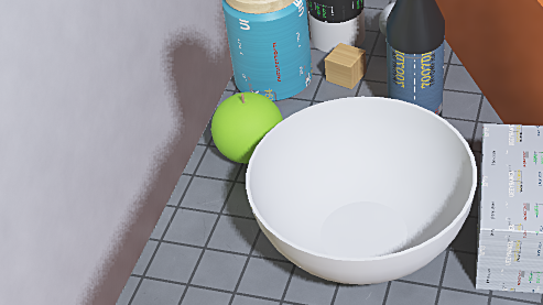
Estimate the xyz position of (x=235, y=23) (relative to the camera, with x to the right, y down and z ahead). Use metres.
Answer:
(-0.035, -0.124, 0.931)

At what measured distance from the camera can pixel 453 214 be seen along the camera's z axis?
810 millimetres

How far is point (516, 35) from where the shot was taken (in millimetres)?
851

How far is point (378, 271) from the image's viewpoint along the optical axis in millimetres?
736

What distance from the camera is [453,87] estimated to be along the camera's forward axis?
38.59 inches

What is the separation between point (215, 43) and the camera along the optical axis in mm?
1610

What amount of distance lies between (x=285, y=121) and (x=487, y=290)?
226 millimetres

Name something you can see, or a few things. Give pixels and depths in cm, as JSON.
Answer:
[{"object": "cube", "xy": [345, 65], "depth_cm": 97.5}, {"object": "bottle", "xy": [415, 43], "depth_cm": 85.9}, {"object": "box", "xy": [519, 209], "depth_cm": 75.1}]

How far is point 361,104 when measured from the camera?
862 mm

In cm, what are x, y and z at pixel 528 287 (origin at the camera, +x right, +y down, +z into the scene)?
(21.1, 11.1, 78.0)

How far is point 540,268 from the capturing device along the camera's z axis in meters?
0.76

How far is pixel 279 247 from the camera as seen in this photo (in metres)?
0.76
